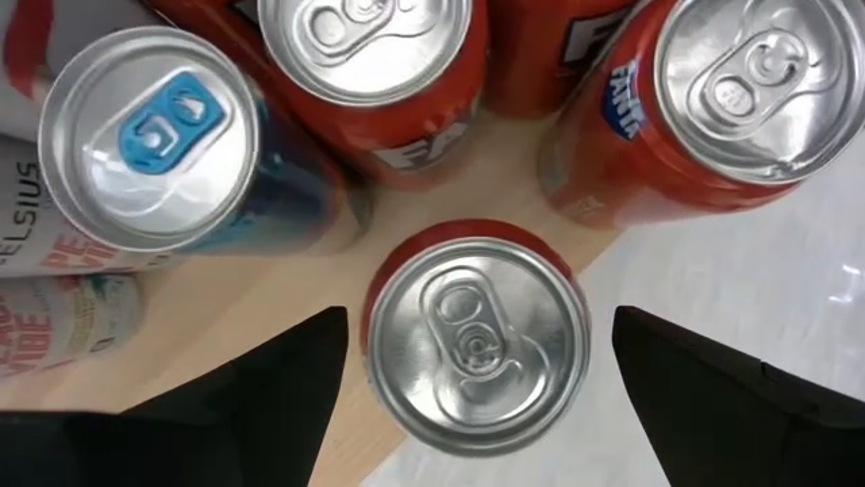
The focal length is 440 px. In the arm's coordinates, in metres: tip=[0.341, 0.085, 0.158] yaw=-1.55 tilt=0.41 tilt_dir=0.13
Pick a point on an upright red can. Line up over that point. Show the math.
Upright red can: at (472, 337)
Going straight down, the gripper lands at: (476, 324)
Gap right in the image ≈ -0.001 m
Gap up in the image ≈ -0.001 m
Image right, in the arm's axes = (cos(yaw), sin(yaw)) = (cos(-1.55), sin(-1.55)) = (0.021, -1.000)
Image up, in the arm's axes = (-sin(yaw), cos(yaw)) = (1.000, 0.021)
Move = gap right * image right + gap up * image up = -0.001 * (0.021, -1.000) + (-0.001) * (1.000, 0.021) = (-0.001, 0.001) m
Goal = tip + move = (0.341, 0.085) + (-0.001, 0.001) = (0.340, 0.086) m
Distance to move = sqrt((-0.001)^2 + 0.001^2) = 0.001 m
Lined up already (within 0.02 m)? 0.001 < 0.02, so yes
